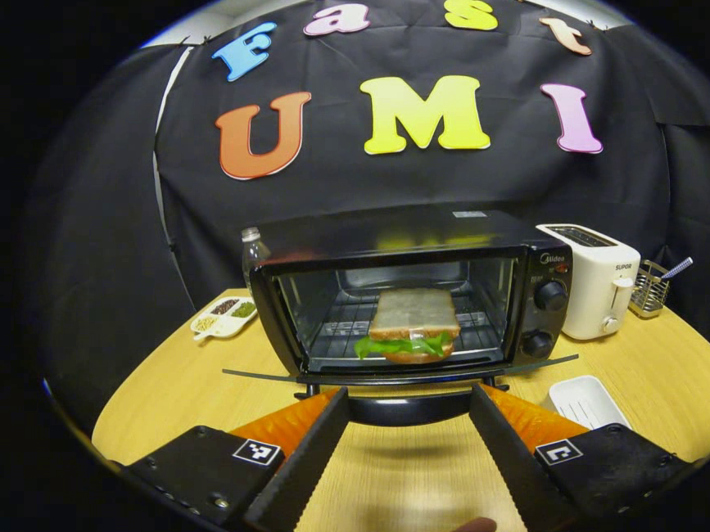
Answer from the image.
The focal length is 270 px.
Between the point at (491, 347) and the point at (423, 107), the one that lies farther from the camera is the point at (423, 107).
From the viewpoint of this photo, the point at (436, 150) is 58.6 centimetres away.
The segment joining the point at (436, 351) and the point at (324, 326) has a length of 18.0 centimetres.
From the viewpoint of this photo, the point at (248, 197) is 71.5 centimetres away.
